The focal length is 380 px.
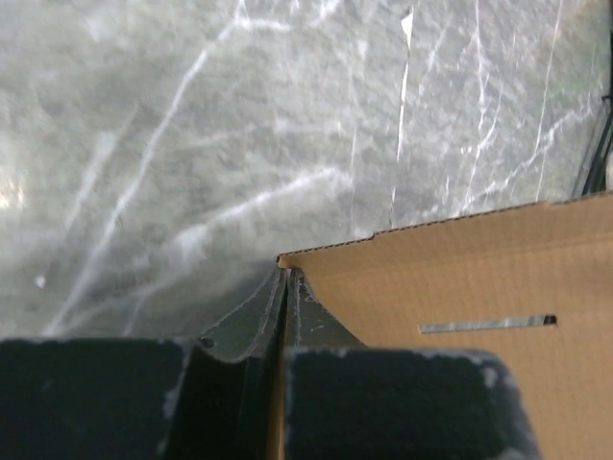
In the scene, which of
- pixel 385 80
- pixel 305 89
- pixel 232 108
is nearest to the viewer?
pixel 232 108

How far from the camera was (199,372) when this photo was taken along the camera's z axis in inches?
1.54

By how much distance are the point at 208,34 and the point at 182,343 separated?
0.473 feet

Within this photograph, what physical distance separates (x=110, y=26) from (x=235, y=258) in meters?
0.092

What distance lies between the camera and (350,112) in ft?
0.637

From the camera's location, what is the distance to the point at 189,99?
14.1 centimetres

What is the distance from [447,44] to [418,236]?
0.184 m

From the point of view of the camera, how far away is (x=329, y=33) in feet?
0.612

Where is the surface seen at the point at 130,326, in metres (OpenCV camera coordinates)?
(-0.059, 0.033, 0.125)

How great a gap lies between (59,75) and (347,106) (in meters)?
0.126

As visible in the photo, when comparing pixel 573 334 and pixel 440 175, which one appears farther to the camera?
pixel 440 175

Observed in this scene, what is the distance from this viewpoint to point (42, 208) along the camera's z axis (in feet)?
0.365

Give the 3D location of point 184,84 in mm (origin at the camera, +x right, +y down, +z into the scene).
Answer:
(-45, -54, 140)

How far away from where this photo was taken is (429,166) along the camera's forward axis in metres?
0.238

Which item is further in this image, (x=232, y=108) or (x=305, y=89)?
(x=305, y=89)

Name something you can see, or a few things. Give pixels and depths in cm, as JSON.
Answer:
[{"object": "paper box", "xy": [451, 268], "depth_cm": 13.8}]

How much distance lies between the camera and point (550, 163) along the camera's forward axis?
0.366 meters

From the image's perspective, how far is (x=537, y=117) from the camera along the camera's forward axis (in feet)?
1.147
